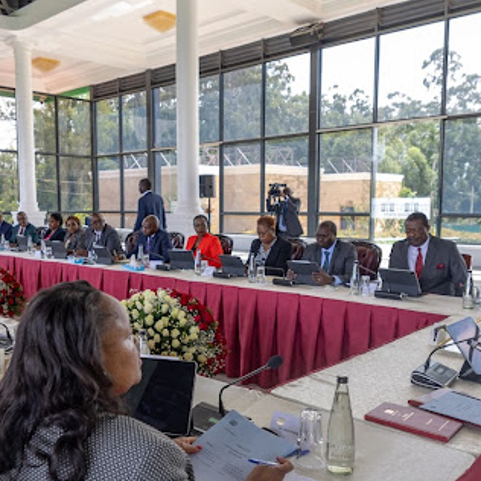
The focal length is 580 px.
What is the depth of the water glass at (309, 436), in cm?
145.8
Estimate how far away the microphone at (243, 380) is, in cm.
158.7
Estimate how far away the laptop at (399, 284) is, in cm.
397.9
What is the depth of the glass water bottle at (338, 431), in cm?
136.1
